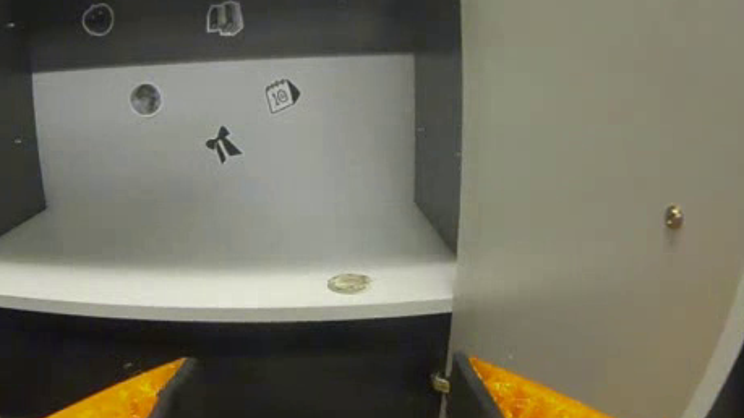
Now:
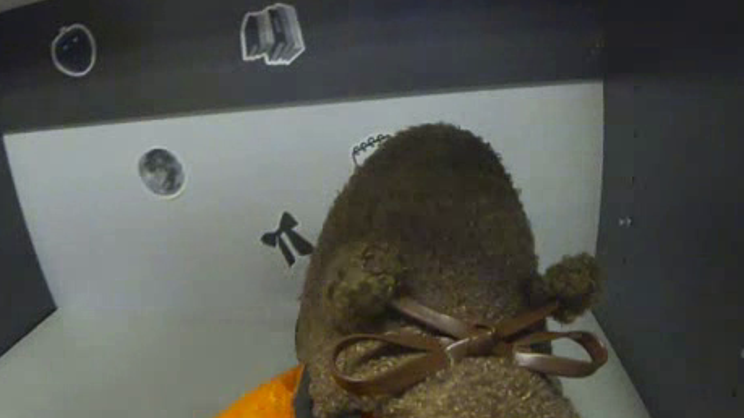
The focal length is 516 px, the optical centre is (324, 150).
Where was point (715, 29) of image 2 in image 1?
[448, 11]
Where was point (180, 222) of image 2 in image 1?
[153, 132]
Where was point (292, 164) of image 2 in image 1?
[231, 96]
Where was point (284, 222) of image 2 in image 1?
[221, 133]
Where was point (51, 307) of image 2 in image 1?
[42, 200]
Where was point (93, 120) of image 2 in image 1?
[101, 65]
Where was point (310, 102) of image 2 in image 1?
[245, 59]
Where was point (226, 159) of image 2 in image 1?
[188, 92]
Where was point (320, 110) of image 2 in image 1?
[250, 64]
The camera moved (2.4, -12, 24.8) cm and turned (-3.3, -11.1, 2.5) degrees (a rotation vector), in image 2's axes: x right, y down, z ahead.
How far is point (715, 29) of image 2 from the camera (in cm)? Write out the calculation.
Match in image 1: (448, 11)
Lens distortion: too large to triangulate
Depth ≈ 17.2 cm
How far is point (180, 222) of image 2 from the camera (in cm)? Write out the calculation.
Match in image 1: (153, 132)
Lens distortion: too large to triangulate
Depth ≈ 39.9 cm
